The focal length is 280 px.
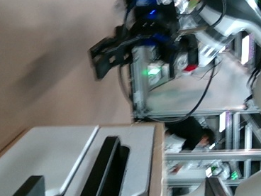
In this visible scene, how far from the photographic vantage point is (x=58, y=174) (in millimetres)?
298

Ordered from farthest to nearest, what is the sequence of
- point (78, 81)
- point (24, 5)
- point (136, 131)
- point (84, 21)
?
1. point (84, 21)
2. point (78, 81)
3. point (24, 5)
4. point (136, 131)

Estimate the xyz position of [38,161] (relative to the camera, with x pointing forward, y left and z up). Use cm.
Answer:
(32.5, 10.5, -7.2)

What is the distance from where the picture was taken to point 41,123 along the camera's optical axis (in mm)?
468

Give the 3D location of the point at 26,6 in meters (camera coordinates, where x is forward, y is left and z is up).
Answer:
(0.419, 0.159, 0.140)

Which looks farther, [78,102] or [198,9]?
[78,102]

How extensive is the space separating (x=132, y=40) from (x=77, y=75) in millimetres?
239

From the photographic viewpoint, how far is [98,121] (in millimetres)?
821

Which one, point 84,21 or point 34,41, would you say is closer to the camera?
point 34,41

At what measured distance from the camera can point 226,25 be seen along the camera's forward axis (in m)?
0.539

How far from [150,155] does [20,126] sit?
201mm

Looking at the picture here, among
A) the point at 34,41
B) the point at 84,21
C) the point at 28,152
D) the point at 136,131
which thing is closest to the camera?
the point at 28,152

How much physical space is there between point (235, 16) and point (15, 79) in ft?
1.380

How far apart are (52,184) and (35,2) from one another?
303 millimetres

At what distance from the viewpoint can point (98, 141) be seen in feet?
1.194

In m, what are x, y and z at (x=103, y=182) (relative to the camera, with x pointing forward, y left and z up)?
(0.234, 0.022, -0.069)

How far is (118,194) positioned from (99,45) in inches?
9.97

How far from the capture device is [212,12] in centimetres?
53.9

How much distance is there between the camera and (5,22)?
0.367 m

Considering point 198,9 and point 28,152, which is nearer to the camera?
point 28,152

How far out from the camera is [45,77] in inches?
19.05

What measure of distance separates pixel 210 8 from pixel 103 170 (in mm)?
426

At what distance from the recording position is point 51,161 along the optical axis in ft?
1.055
